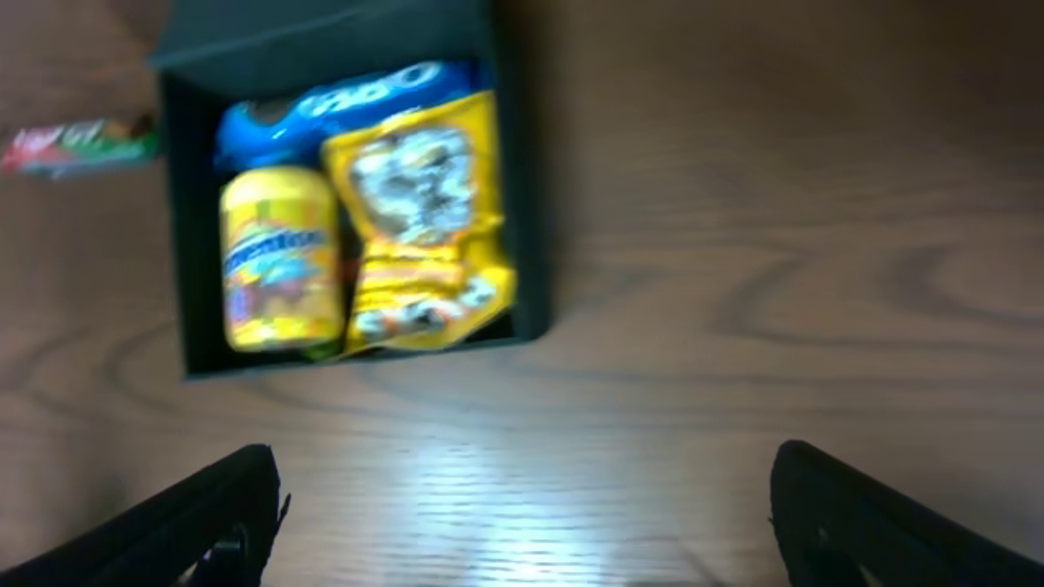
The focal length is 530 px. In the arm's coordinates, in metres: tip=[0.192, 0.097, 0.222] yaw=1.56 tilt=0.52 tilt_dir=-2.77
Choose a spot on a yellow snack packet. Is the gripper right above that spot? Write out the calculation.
Yellow snack packet: at (411, 165)
Going straight down, the gripper lands at: (597, 367)
Error right in the image ≈ -0.096 m
Error up in the image ≈ 0.113 m
Image right, in the arm's axes = (cos(yaw), sin(yaw)) = (cos(1.56), sin(1.56)) = (0.011, 1.000)
Image up, in the arm's axes = (-sin(yaw), cos(yaw)) = (-1.000, 0.011)
Move = error right * image right + error up * image up = -0.096 * (0.011, 1.000) + 0.113 * (-1.000, 0.011) = (-0.114, -0.095) m
Goal = tip + move = (0.192, 0.097) + (-0.114, -0.095) = (0.078, 0.002) m
Length of the move = sqrt((-0.114)^2 + (-0.095)^2) = 0.148 m
Lined up (within 0.02 m)? 0.148 >= 0.02, so no
